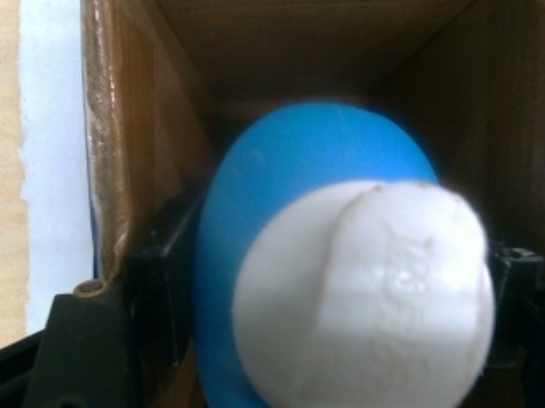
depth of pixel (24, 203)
9.9 inches.

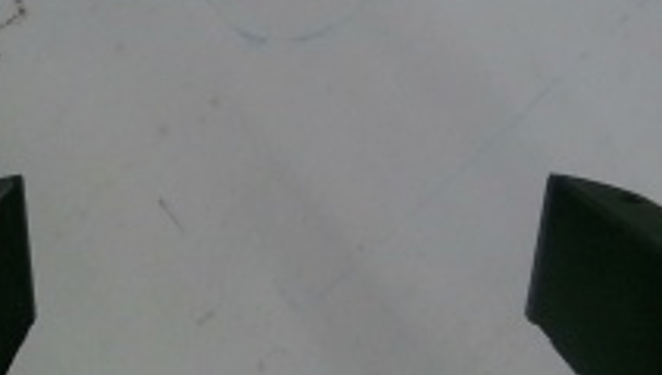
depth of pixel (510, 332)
10.2 inches.

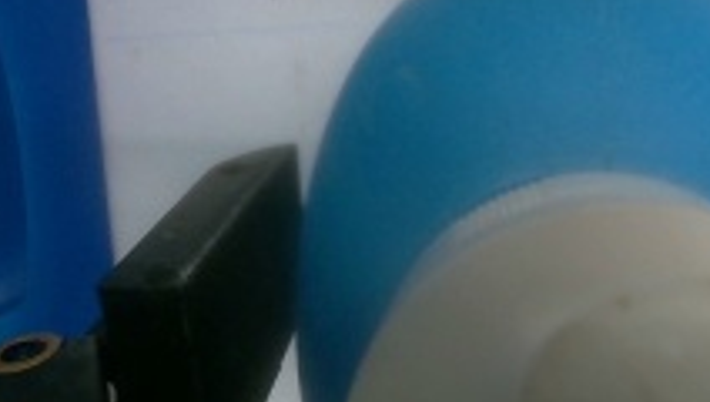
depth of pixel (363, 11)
8.7 inches.

